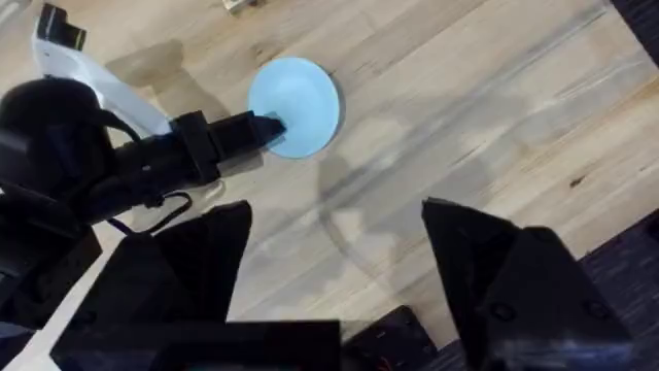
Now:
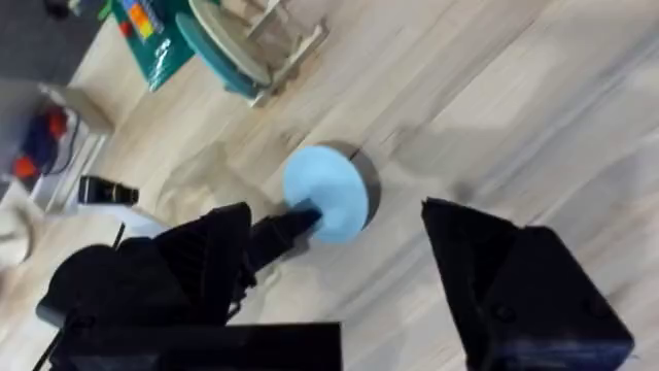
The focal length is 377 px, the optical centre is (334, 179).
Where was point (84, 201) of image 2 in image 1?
[45, 36]
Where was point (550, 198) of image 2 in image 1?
[481, 139]
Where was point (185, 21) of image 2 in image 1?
out of view
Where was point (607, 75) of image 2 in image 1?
[532, 52]
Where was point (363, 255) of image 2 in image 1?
[318, 173]
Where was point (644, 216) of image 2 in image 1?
[541, 160]
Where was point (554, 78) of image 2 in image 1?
[497, 46]
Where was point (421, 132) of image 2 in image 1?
[389, 69]
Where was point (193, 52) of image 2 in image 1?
out of view
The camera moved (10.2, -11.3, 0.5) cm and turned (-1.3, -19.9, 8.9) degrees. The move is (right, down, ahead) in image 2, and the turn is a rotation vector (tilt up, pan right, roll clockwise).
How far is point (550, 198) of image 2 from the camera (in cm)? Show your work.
In image 1: (481, 139)
Lens distortion: small
Without the rotation = (481, 139) rotated by (1.3, 19.9, -8.9) degrees = (653, 80)
Shift in y = 80 - 198 = -118 px
Pixels from centre = 80 - 179 = -99 px
Depth = (focal length * move down - pixels from centre * move ahead) / shift = (377 * (-11.3) - (-99) * 0.5) / (-118) = (-4260.1 - (-49.5)) / (-118) = -4210.6 / (-118) = 35.7 cm
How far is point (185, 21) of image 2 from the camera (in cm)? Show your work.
In image 1: out of view, so can't triangulate
Depth by eye ~ 38.1 cm
